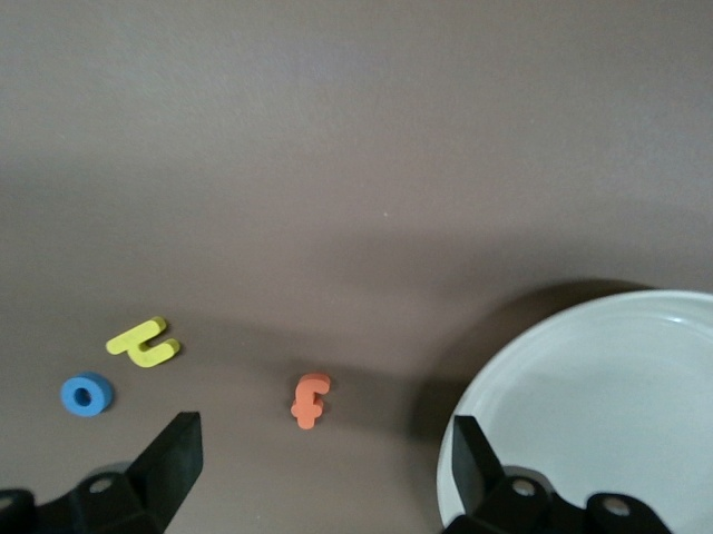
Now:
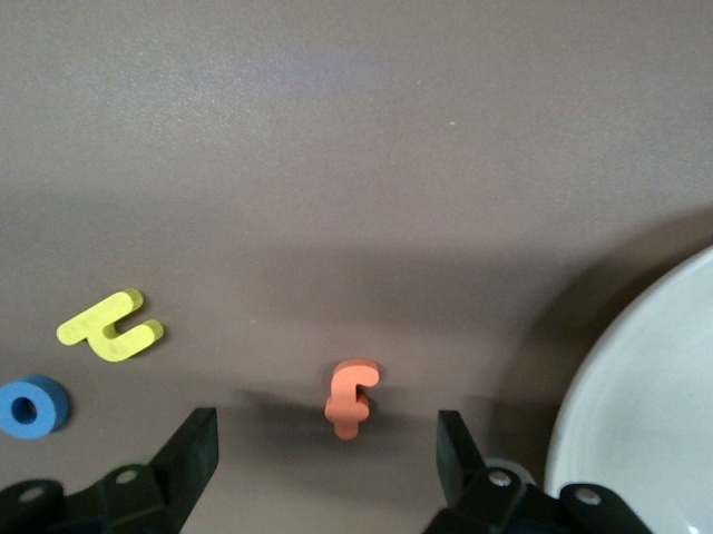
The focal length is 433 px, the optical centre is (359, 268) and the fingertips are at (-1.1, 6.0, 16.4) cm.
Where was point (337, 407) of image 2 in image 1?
[300, 407]
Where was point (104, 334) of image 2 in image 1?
[139, 348]
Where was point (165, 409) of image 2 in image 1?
[179, 402]
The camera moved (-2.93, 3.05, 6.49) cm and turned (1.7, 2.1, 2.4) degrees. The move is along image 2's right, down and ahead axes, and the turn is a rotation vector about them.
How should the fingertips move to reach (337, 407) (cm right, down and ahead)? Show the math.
Same point in image 1: (300, 407)
Lens distortion: small
Corrected for the turn = (300, 407) rotated by (-1.7, -2.1, -2.4) degrees = (289, 425)
Disparity in x = 289 − 337 = -48 px
Pixels from centre = 289 − 359 = -70 px
Depth = (focal length × move right − pixels from centre × move ahead) / disparity = (433 × (-2.93) − (-70) × 6.49) / (-48) = (-1268.69 − (-454.3)) / (-48) = -814.39 / (-48) = 17.0 cm
Right of the camera = (x − centre x) × depth / focal length = (337 − 359) × 17.0 / 433 = -0.9 cm
Down from the camera = (y − centre y) × depth / focal length = (407 − 268) × 17.0 / 433 = 5.5 cm
From the fingertips = (right, down, depth) − fingertips = (-0.9, 5.5, 17.0) − (-1.1, 6.0, 16.4) = (0.2, -0.5, 0.6) cm
Between the fingers? maybe
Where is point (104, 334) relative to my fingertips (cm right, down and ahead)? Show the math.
Same point in image 1: (139, 348)
Lens distortion: small
Corrected for the turn = (139, 348) rotated by (-1.7, -2.1, -2.4) degrees = (121, 373)
Disparity in y = 373 − 334 = 39 px
Pixels from centre = 373 − 268 = 105 px
Depth = (focal length × move down − pixels from centre × move ahead) / disparity = (433 × 3.05 − 105 × 6.49) / 39 = (1320.65 − 681.45) / 39 = 639.2 / 39 = 16.4 cm
Right of the camera = (x − centre x) × depth / focal length = (104 − 359) × 16.4 / 433 = -9.7 cm
Down from the camera = (y − centre y) × depth / focal length = (334 − 268) × 16.4 / 433 = 2.5 cm
From the fingertips = (right, down, depth) − fingertips = (-9.7, 2.5, 16.4) − (-1.1, 6.0, 16.4) = (-8.6, -3.5, 0.0) cm
Between the fingers? no
